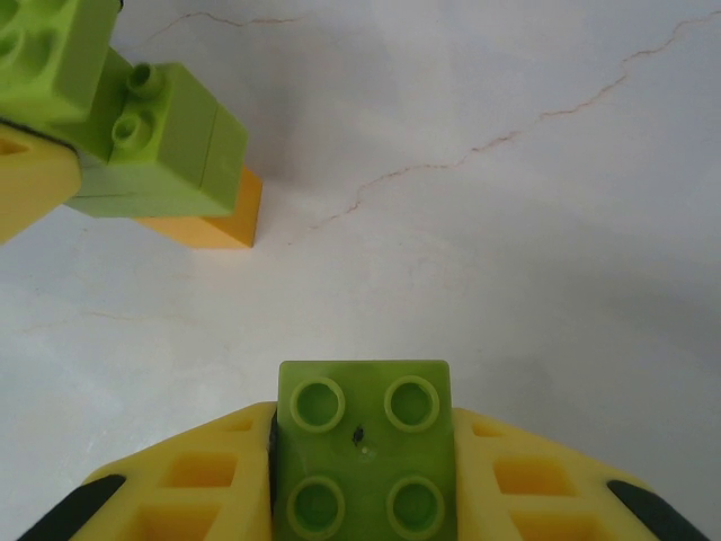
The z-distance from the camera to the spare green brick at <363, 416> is 7.8 centimeters.
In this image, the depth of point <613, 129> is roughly 15.7 centimeters.
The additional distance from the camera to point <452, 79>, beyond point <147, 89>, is 6.2 centimeters.
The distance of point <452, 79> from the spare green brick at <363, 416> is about 15.2 centimeters.
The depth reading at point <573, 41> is 17.0 centimeters.
